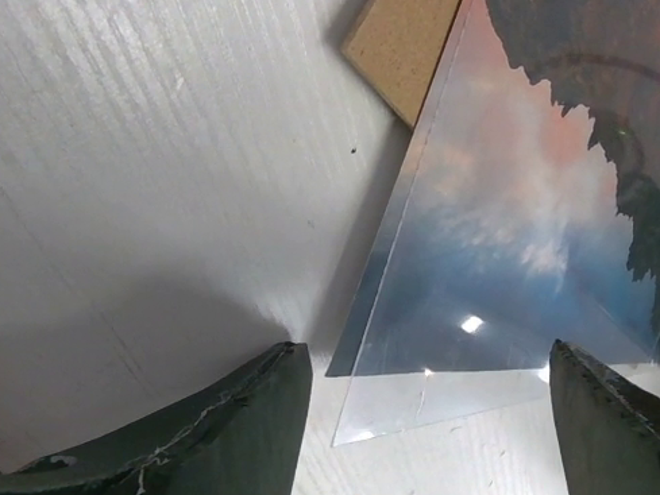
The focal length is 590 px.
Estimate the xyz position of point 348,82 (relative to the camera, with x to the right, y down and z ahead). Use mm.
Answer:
(5, -40, 144)

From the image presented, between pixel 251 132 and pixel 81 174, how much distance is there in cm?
3.5

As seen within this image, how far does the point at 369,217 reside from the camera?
16.2 cm

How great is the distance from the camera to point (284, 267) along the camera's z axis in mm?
150

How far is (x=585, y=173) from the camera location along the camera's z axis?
223mm

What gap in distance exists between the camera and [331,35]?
13.8cm

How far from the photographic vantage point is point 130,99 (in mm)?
116

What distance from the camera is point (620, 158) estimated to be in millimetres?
236

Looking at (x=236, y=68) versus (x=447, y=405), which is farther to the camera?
(x=447, y=405)

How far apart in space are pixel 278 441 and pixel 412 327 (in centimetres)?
7.9

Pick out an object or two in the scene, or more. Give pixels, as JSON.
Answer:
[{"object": "clear pane", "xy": [448, 386]}]

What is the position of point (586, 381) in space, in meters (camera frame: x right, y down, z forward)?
(0.049, 0.026, 0.105)

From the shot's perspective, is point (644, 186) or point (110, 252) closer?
point (110, 252)

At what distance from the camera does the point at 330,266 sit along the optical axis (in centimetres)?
16.0

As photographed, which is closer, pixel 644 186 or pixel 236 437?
pixel 236 437

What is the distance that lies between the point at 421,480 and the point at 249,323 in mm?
127

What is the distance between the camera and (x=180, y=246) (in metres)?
0.131

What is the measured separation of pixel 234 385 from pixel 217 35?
0.224 feet
